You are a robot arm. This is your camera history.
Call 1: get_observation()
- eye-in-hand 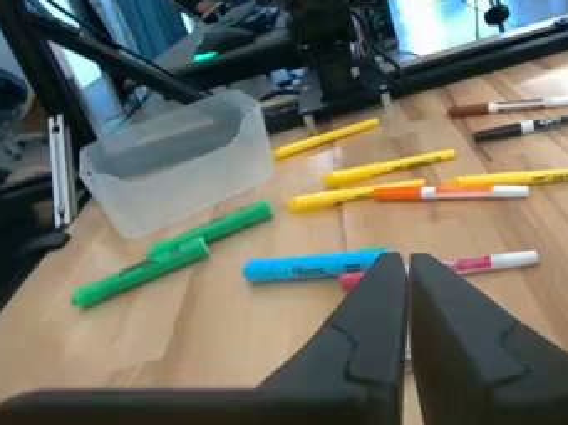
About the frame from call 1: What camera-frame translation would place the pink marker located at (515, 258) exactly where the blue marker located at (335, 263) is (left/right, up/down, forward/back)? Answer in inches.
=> left by 4.7, then down by 0.4, then forward by 1.6
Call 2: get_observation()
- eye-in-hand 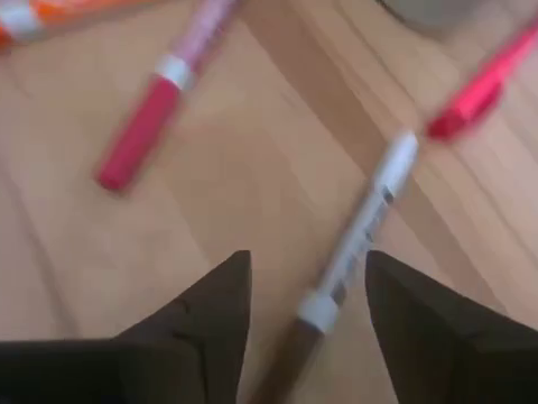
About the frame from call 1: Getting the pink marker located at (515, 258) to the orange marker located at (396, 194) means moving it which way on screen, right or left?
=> left
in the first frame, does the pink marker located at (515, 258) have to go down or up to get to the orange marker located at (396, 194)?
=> up
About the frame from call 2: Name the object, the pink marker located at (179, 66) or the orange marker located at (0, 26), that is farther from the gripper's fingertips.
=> orange marker
